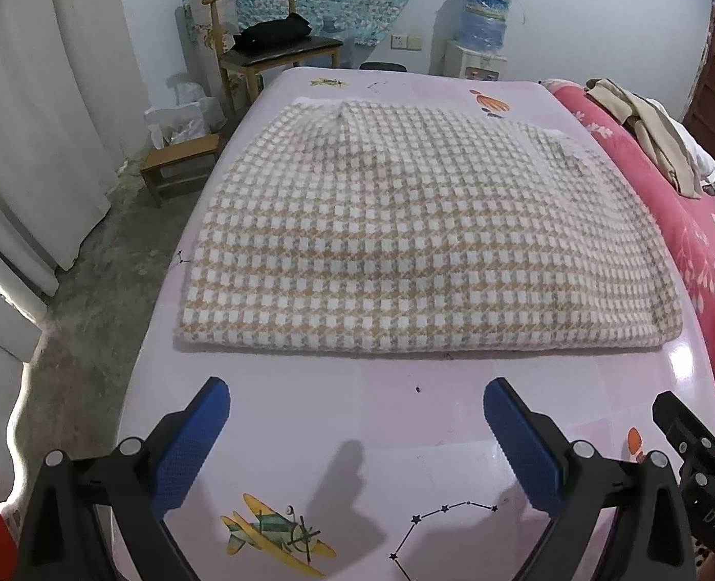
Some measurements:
How far away from the viewer does the spot at (122, 155) sit? (in inches) A rough figure will do. Digits only.
Answer: 43
Where along the depth axis is the pink table @ (353, 428), counting from the camera? (in inches) A rough figure will do. Digits only.
Answer: 7
What's the distance to the spot at (405, 83) from the camera position? (in inches) A rough figure will do. Digits only.
Answer: 19
Which object has the greater depth, the spot at (353, 489) or the spot at (549, 143)?
Answer: spot at (549, 143)
Which sits closer to the camera, the spot at (373, 299) or the spot at (331, 565), in this frame?
Answer: spot at (331, 565)
Is the spot at (358, 318) less than 10 in away from where the picture was taken? True or false?
Answer: True.
